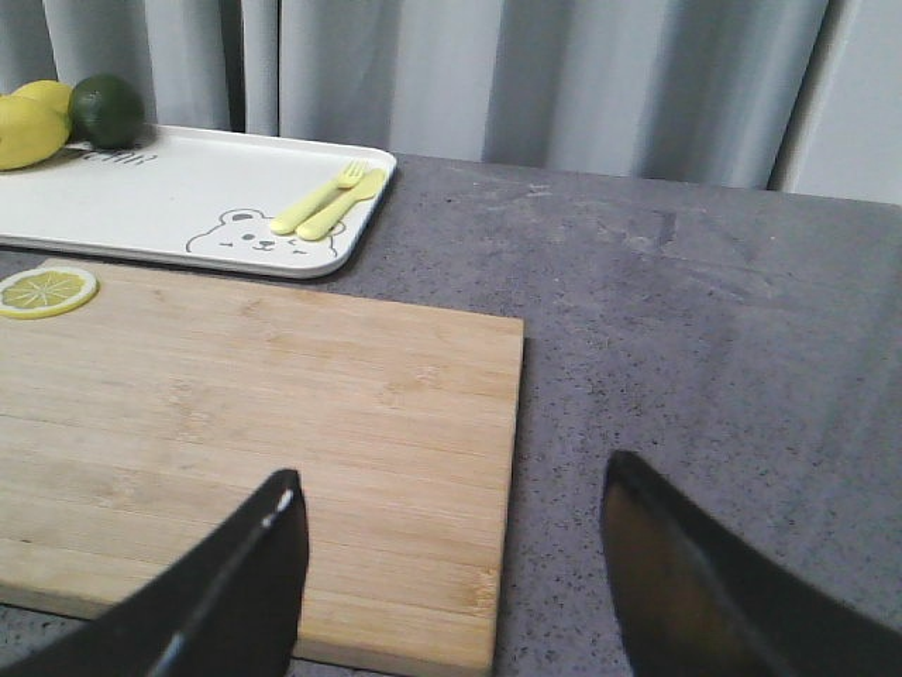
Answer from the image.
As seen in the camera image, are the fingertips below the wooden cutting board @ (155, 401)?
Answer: Yes.
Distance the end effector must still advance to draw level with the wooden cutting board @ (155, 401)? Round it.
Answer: About 22 centimetres.
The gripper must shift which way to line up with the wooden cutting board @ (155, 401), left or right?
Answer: Left.
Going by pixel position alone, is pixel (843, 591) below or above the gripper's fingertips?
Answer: Below.
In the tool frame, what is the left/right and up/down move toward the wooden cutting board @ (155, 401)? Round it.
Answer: Left: 15 centimetres and down: 9 centimetres.
